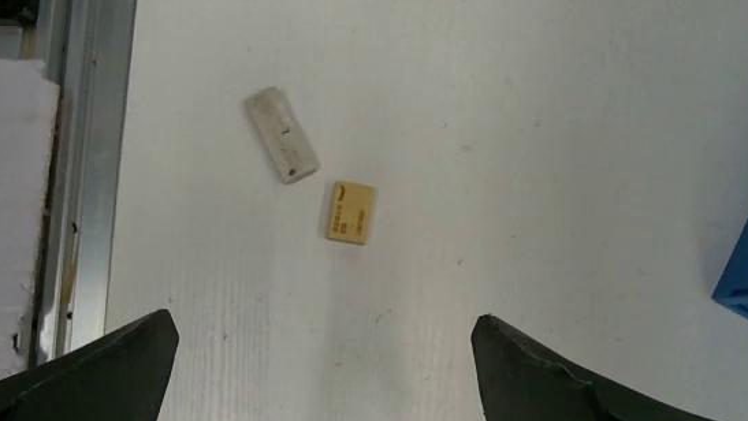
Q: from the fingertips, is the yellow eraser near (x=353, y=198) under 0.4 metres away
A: yes
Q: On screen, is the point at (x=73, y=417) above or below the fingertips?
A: below
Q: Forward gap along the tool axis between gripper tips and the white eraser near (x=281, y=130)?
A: approximately 17.0 centimetres
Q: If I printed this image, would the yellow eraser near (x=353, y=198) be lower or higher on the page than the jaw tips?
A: higher
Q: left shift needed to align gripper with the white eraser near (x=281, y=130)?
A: yes
